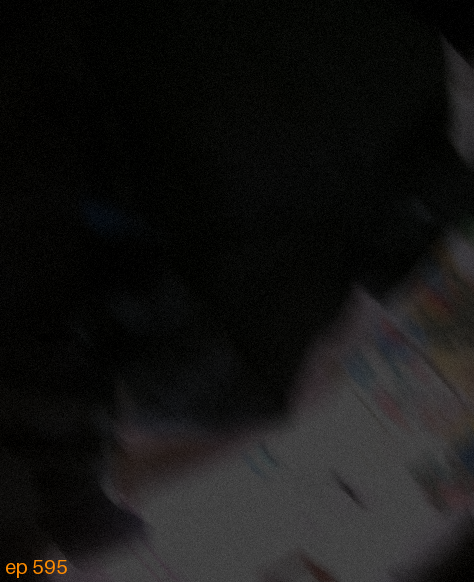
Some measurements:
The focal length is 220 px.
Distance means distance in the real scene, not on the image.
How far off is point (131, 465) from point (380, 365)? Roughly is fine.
A string stretched from point (380, 365) to point (131, 465) would measure 674 mm.

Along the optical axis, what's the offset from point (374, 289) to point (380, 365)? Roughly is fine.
The additional distance from the camera to point (380, 365), beyond point (374, 289), is 227 mm.

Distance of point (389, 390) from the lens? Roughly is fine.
In camera coordinates, point (389, 390) has a depth of 461 mm.

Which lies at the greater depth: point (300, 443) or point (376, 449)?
Between point (300, 443) and point (376, 449), the more distant from the lens is point (300, 443).

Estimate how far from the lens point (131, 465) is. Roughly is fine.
The camera depth at point (131, 465) is 355 mm.

